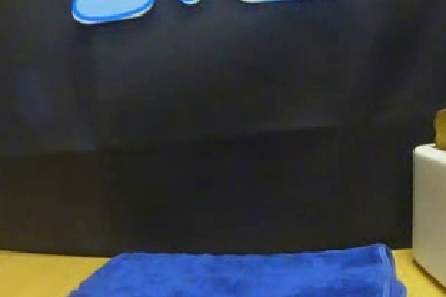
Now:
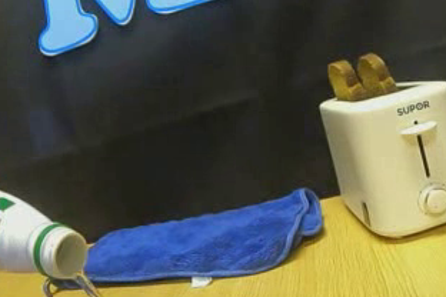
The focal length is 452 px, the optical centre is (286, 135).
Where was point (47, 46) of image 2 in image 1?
[84, 11]
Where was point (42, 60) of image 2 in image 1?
[73, 27]
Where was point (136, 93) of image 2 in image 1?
[187, 91]
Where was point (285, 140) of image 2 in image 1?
[352, 180]
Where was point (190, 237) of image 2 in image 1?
[244, 288]
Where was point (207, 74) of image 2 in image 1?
[282, 85]
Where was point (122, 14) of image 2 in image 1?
out of view
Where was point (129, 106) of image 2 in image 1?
[175, 105]
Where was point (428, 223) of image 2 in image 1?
out of view
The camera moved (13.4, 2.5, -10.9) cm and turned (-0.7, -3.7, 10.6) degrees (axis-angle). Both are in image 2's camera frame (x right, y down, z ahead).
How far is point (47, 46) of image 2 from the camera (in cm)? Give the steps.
Match in image 1: (84, 11)
Lens distortion: too large to triangulate
Depth by eye: about 66.1 cm
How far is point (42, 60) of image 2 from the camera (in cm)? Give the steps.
Match in image 1: (73, 27)
Lens distortion: too large to triangulate
Depth by eye: about 66.4 cm
